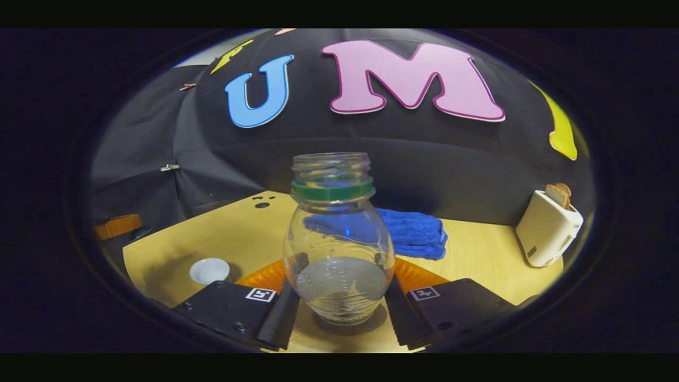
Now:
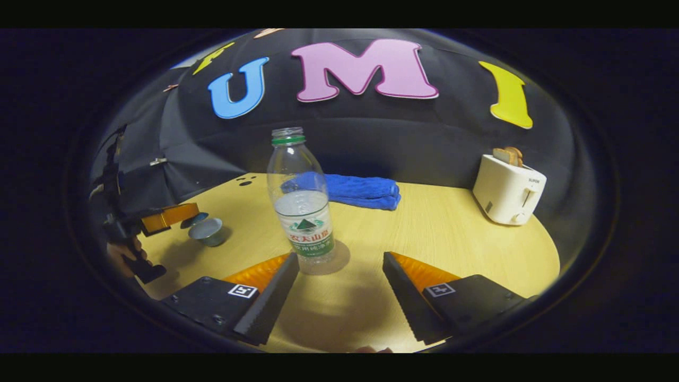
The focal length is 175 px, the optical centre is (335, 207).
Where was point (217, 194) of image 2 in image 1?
[229, 216]
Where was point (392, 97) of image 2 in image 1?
[453, 116]
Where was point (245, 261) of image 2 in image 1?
hidden
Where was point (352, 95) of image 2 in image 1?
[403, 108]
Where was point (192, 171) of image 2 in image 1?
[206, 182]
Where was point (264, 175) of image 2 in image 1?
[285, 197]
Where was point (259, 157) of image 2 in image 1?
[280, 175]
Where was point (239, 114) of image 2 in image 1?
[258, 124]
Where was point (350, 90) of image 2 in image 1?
[401, 102]
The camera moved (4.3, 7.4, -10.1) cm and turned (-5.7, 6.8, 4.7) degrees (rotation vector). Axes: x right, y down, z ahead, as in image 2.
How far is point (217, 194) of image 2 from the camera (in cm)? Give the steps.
Match in image 1: (229, 216)
Lens distortion: too large to triangulate
Depth: about 60.4 cm
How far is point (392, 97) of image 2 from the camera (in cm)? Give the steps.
Match in image 1: (453, 116)
Lens distortion: too large to triangulate
Depth: about 39.6 cm
